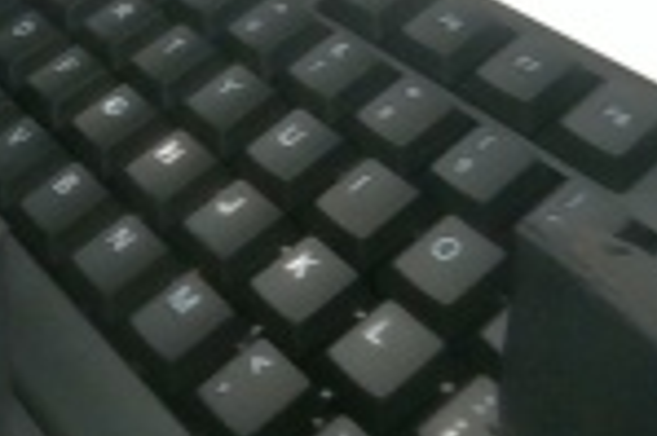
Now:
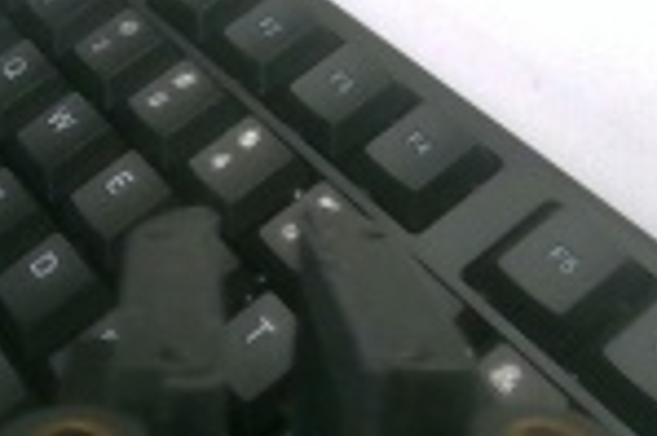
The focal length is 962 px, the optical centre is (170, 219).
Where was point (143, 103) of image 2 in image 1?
out of view
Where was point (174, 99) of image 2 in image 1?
out of view
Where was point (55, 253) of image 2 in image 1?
[33, 21]
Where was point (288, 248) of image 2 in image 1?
out of view
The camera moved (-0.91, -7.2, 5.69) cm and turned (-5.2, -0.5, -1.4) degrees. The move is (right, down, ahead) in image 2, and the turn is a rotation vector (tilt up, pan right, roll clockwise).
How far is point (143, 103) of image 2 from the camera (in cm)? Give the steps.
Same point in image 1: out of view, so can't triangulate
Estimated depth ~ 17.1 cm
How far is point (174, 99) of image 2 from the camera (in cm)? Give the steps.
Same point in image 1: out of view, so can't triangulate
Estimated depth ~ 17.0 cm
